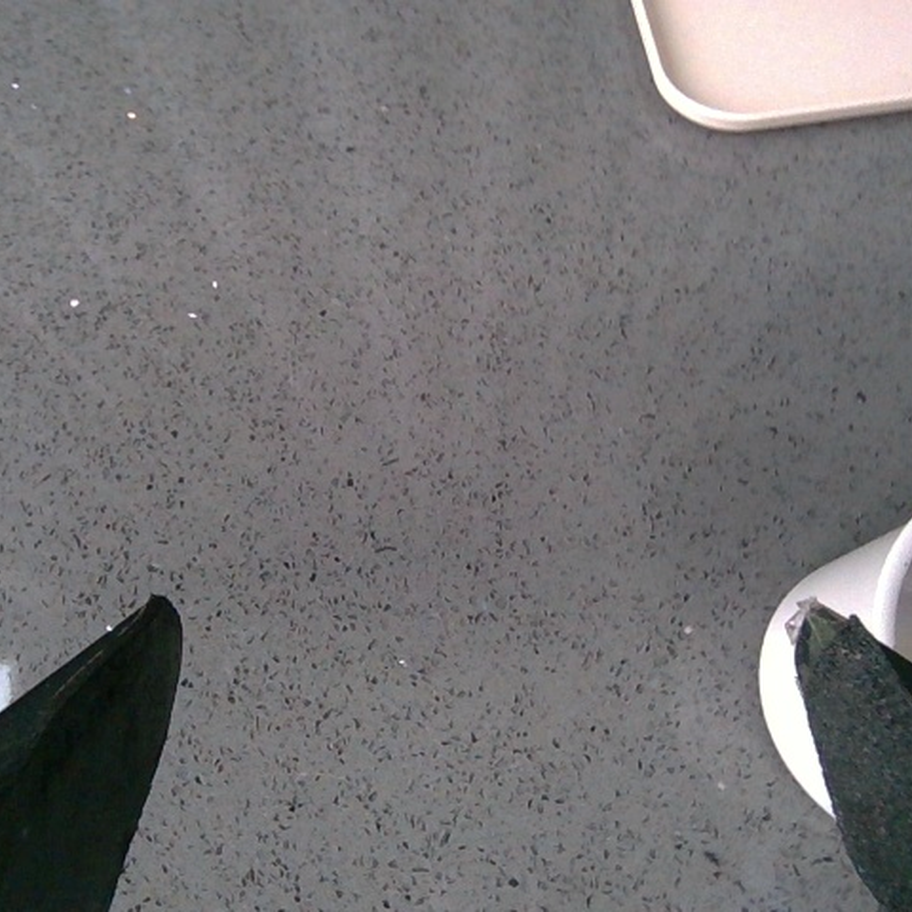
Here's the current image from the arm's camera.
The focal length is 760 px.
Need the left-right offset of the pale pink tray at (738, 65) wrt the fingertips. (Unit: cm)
right by 13.1 cm

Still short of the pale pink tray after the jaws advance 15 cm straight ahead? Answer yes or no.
yes

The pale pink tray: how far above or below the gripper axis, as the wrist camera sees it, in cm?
up by 5.8 cm

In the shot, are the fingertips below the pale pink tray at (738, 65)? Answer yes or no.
yes

